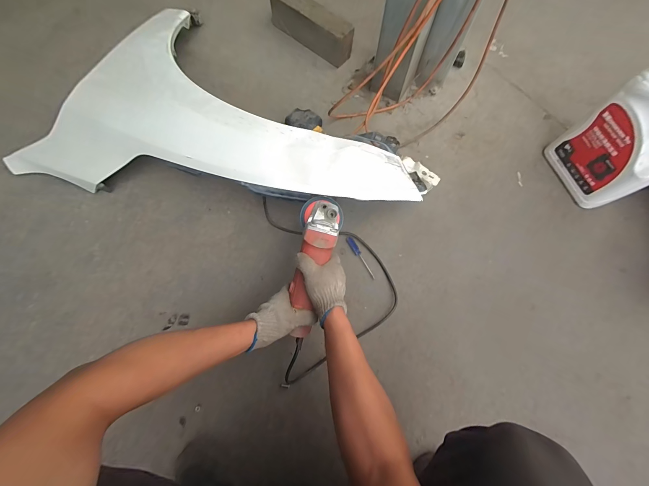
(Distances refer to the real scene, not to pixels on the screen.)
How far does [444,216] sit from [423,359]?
36.5 cm

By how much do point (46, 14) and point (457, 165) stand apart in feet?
4.988

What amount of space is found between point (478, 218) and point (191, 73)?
93.9 centimetres

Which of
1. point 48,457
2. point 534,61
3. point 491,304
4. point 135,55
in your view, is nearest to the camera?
point 48,457

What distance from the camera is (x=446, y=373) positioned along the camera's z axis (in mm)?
627

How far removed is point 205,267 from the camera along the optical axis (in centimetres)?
71.3

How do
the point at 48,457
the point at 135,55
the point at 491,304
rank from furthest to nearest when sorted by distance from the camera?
the point at 135,55, the point at 491,304, the point at 48,457

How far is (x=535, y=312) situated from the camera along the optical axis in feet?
2.200

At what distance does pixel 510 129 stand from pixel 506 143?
0.056 metres

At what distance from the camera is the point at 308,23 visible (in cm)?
86.1

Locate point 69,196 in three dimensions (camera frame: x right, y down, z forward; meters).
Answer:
(-0.697, -0.127, 0.771)

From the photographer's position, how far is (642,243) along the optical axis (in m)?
0.699

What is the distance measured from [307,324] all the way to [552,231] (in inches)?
26.91

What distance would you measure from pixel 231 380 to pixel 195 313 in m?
0.178

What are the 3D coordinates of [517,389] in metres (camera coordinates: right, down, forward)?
(0.426, 0.322, 0.620)

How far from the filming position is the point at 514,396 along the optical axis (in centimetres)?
61.6

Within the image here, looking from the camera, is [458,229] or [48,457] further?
[458,229]

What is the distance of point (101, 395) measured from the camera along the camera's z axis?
0.936 ft

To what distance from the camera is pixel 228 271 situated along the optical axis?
0.708m

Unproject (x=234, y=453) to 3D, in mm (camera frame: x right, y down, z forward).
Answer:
(-182, 425, 570)

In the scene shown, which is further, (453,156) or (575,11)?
(575,11)

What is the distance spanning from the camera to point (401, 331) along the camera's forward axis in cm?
65.9

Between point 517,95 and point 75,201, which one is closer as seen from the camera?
point 75,201
